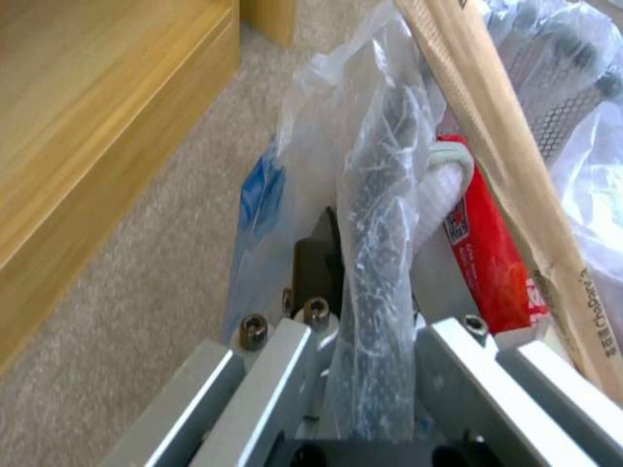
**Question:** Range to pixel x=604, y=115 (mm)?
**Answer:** 150

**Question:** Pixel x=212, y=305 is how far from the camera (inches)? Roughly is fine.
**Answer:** 15

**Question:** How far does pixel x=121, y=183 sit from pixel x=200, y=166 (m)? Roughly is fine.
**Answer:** 0.11

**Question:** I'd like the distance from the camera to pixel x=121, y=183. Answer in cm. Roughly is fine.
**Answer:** 38

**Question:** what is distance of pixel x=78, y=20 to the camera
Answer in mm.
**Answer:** 393

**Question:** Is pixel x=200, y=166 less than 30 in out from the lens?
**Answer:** yes

